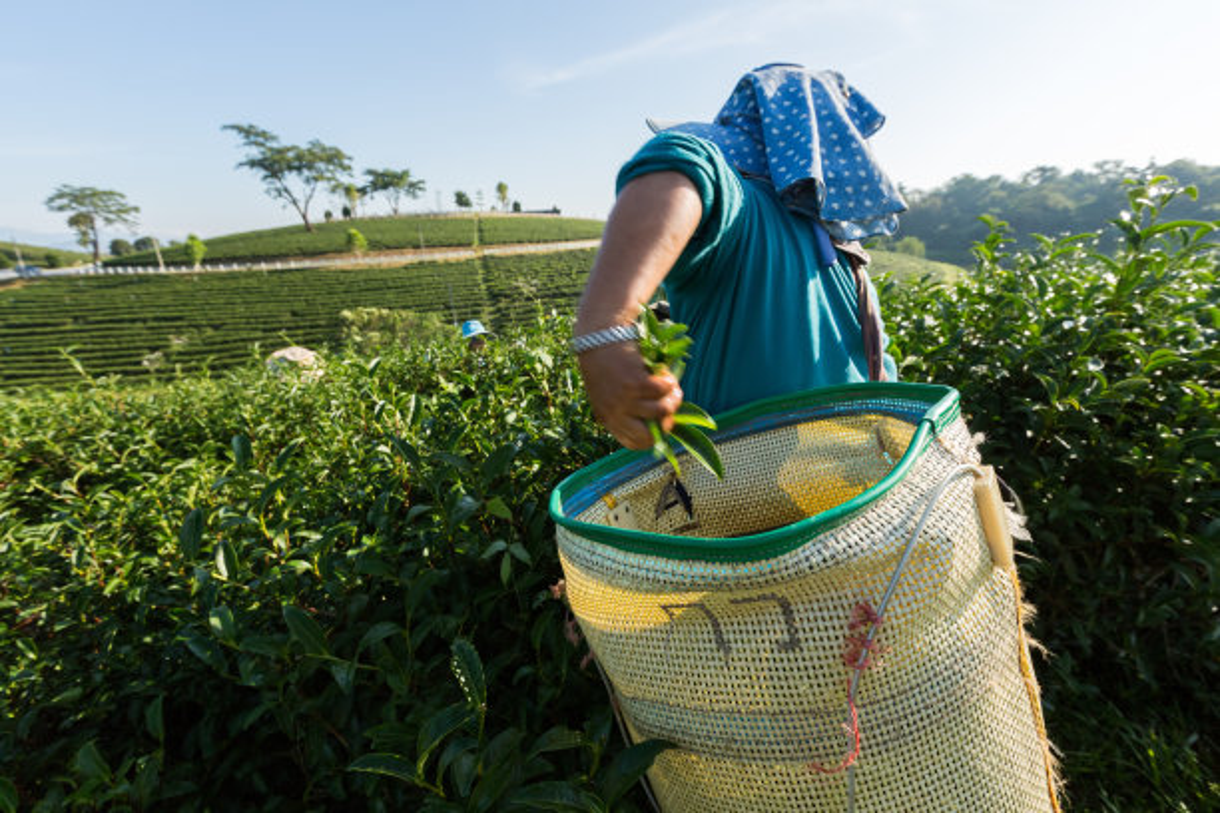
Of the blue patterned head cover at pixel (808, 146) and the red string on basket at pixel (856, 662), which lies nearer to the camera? The red string on basket
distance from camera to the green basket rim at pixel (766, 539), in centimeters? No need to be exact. ~71 cm
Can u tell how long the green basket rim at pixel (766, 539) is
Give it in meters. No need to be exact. ~0.45 m
